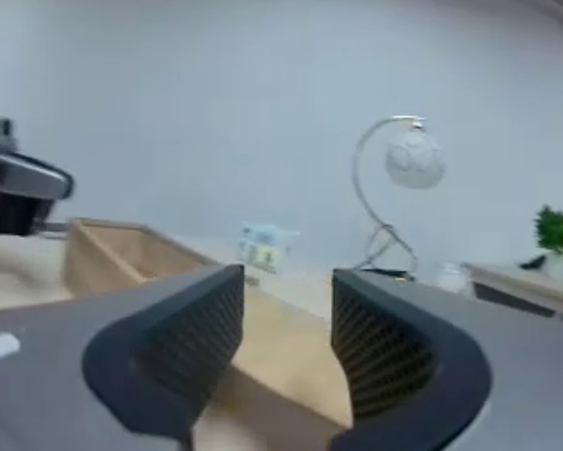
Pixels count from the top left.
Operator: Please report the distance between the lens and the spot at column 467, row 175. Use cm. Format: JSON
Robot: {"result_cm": 126}
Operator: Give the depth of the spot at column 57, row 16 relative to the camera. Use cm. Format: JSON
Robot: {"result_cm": 111}
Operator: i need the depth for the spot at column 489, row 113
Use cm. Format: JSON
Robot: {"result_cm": 122}
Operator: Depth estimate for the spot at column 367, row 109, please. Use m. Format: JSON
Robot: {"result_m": 1.22}
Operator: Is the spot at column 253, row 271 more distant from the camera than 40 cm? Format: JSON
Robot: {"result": true}
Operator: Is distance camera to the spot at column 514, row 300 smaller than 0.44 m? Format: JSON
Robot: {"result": false}
